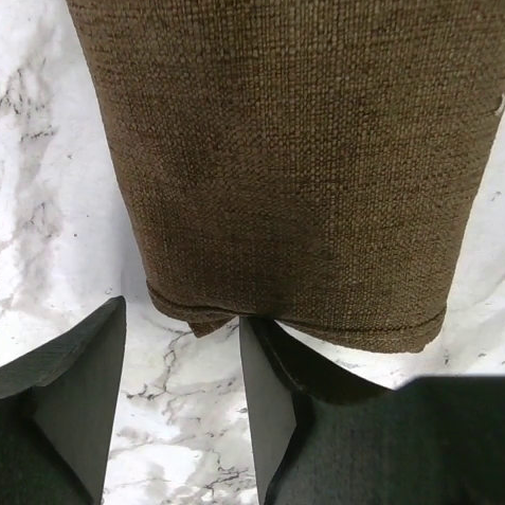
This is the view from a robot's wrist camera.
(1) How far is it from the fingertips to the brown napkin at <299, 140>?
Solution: 8.0cm.
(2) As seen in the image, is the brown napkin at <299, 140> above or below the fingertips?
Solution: Above.
